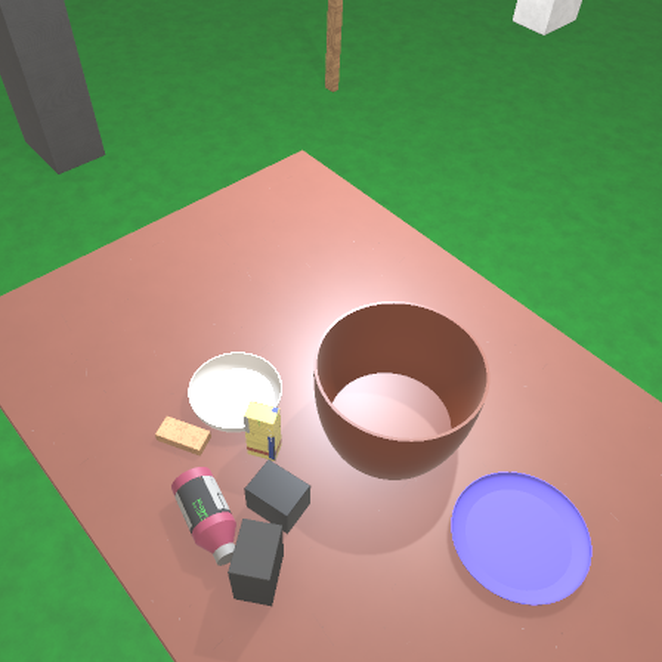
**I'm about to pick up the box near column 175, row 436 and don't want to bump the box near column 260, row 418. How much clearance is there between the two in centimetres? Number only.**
6.2

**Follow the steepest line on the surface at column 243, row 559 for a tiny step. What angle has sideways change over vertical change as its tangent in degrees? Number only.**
90

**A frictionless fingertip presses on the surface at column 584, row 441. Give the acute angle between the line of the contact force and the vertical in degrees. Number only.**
0

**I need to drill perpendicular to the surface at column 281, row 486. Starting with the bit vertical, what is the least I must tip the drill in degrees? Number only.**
0

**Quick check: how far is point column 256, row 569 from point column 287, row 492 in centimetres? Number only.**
12.7

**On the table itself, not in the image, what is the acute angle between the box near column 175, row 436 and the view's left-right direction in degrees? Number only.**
20

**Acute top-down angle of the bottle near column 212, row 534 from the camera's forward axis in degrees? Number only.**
32

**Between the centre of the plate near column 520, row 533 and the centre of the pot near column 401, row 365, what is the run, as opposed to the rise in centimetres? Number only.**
24.6

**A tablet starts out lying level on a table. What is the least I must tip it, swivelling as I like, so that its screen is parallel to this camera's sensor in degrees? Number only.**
41

